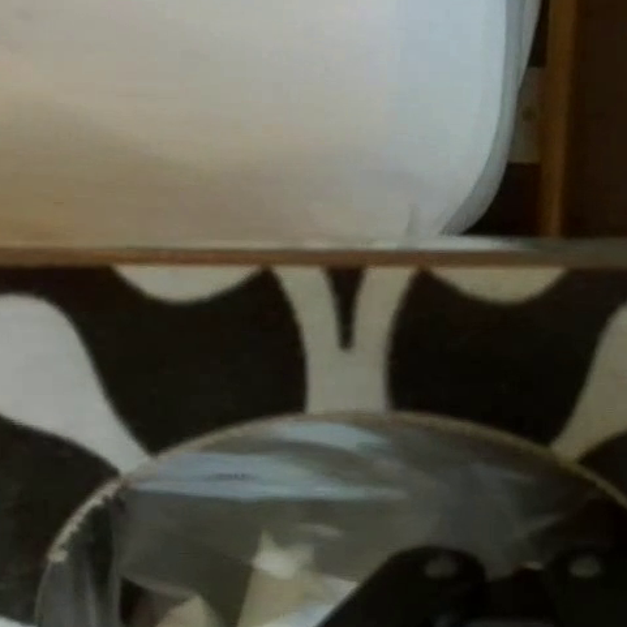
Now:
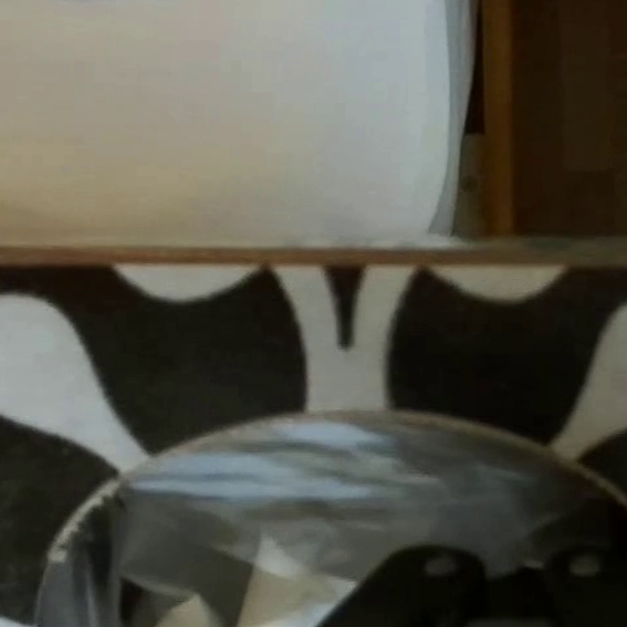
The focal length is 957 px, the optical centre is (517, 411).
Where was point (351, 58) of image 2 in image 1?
[418, 35]
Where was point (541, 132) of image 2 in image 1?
[615, 39]
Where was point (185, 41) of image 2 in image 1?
[279, 16]
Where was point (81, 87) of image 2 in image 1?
[192, 52]
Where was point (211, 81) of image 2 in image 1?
[299, 52]
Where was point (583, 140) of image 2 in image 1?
out of view
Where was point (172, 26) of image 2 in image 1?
[269, 3]
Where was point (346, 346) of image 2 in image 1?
moved
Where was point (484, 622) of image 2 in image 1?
on the gripper
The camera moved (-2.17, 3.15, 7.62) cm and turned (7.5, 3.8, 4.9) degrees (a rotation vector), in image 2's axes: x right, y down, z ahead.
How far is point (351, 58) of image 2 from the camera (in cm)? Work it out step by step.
Match in image 1: (418, 35)
Lens distortion: small
With the camera's turn undone = (418, 35) rotated by (-7.5, -3.8, -4.9) degrees = (333, 182)
Disparity in y = 182 - 58 = 124 px
Pixels from centre = 182 - 411 = -229 px
Depth = (focal length * move down - pixels from centre * move ahead) / disparity = (957 * 3.15 - (-229) * 7.62) / 124 = (3014.55 - (-1744.98)) / 124 = 4759.53 / 124 = 38.4 cm
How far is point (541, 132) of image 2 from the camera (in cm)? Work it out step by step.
Match in image 1: (615, 39)
Lens distortion: small
With the camera's turn undone = (615, 39) rotated by (-7.5, -3.8, -4.9) degrees = (523, 174)
Disparity in y = 174 - 132 = 42 px
Pixels from centre = 174 - 411 = -237 px
Depth = (focal length * move down - pixels from centre * move ahead) / disparity = (957 * 3.15 - (-237) * 7.62) / 42 = (3014.55 - (-1805.94)) / 42 = 4820.49 / 42 = 114.8 cm
